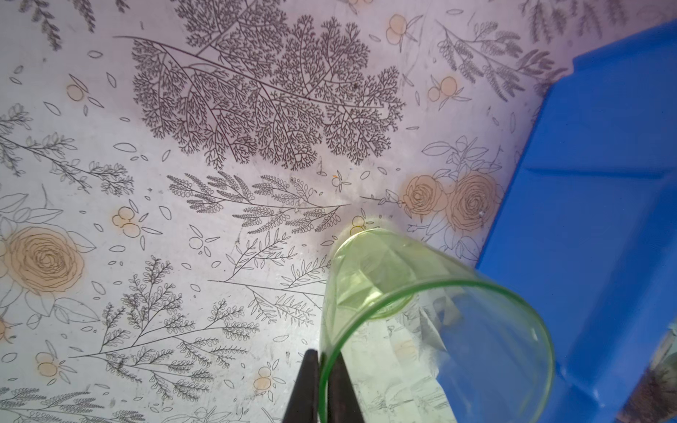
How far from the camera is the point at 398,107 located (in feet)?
0.536

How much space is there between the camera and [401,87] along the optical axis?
0.530ft

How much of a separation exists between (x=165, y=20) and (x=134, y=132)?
2.27 inches

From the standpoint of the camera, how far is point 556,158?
0.522 feet

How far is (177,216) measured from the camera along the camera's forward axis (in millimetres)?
146

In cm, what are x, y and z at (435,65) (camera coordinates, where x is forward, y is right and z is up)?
(16.4, 6.1, 8.6)

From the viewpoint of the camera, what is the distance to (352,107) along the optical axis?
157mm

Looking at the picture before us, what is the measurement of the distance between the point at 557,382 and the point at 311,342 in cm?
14.1

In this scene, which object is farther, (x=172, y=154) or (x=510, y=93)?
(x=510, y=93)

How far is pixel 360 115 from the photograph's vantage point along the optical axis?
15.9cm

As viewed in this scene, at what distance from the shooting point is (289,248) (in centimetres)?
16.5

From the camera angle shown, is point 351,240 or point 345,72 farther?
point 351,240

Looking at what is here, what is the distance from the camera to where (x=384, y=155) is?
6.59 inches

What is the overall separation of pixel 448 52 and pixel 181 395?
0.288 meters

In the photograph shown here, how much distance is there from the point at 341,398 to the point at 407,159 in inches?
5.52

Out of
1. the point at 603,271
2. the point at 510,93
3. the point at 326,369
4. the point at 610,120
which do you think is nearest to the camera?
the point at 326,369

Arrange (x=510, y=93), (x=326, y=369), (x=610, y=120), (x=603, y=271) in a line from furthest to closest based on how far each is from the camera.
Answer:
(x=510, y=93), (x=610, y=120), (x=603, y=271), (x=326, y=369)

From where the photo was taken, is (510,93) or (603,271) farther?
(510,93)

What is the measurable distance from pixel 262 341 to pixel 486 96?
0.224 m

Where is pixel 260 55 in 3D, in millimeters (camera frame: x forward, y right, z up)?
(140, -45, 83)

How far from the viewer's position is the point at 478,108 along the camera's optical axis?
6.91 inches

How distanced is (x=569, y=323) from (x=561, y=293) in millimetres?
14

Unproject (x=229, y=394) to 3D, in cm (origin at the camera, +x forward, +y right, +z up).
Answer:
(17.6, -8.4, -13.0)
